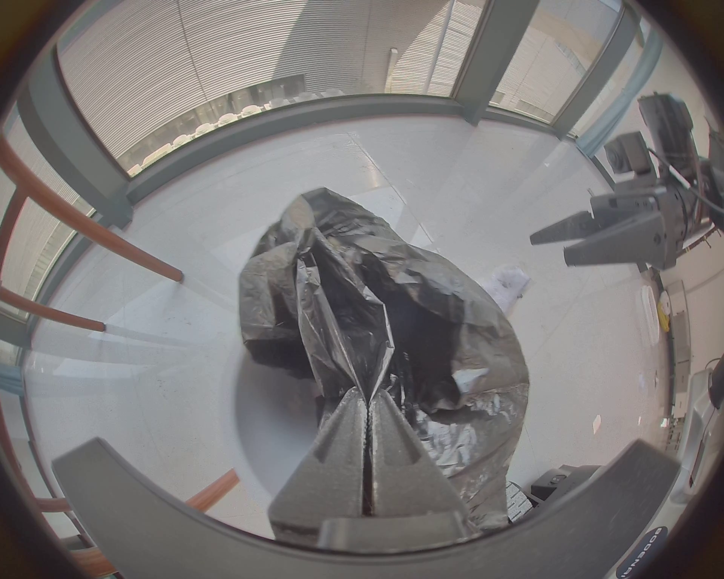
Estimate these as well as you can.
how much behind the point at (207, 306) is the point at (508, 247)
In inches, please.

Roughly 5.0 inches

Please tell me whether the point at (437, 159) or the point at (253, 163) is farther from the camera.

The point at (437, 159)

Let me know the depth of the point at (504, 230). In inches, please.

Roughly 18.7 inches

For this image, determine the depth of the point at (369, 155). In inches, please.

Roughly 19.4 inches

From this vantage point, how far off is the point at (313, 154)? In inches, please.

Roughly 18.6 inches

